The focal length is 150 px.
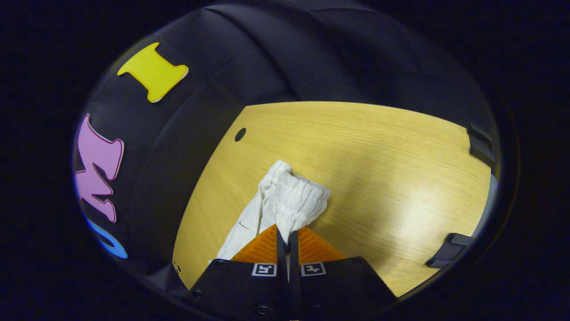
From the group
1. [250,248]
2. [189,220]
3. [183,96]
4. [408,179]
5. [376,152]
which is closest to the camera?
[250,248]

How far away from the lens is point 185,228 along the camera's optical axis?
15.90 inches

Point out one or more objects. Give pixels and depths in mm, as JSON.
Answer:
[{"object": "gathered waistband", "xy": [295, 198], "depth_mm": 134}]

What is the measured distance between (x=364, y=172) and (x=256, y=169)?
0.218 m

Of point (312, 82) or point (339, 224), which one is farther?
point (312, 82)

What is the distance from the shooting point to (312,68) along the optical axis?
1.405 ft

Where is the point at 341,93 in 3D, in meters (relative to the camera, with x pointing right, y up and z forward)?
(0.218, 0.313, 0.468)

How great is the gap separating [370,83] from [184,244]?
0.981m

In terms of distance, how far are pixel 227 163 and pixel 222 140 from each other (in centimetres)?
15.4

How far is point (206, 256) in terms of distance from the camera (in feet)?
0.882

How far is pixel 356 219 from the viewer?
0.145 m

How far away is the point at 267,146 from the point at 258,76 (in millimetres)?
390

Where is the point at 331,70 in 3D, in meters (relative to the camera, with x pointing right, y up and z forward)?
(0.170, 0.394, 0.403)

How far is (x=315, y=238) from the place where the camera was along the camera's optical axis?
0.106 metres

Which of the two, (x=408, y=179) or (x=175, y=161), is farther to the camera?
(x=175, y=161)

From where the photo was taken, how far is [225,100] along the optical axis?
454 millimetres

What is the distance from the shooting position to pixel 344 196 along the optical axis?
16.9 cm

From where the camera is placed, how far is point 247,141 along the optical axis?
38.5cm
